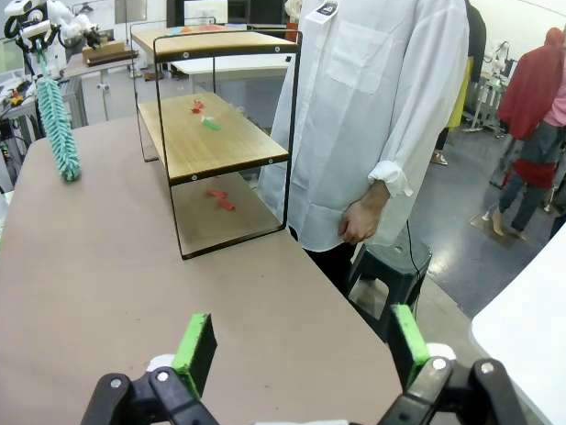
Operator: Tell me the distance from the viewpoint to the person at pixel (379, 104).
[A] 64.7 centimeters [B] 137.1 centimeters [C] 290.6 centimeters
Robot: A
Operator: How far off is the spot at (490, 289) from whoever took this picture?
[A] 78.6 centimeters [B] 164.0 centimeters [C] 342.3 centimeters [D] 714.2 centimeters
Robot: B
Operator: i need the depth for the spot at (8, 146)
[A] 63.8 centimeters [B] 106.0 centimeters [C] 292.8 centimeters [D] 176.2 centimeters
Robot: D
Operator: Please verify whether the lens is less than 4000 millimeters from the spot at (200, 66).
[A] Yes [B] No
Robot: A
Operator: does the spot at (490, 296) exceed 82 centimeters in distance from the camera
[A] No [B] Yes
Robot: B
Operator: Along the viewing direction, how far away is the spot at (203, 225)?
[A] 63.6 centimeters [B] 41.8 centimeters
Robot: A
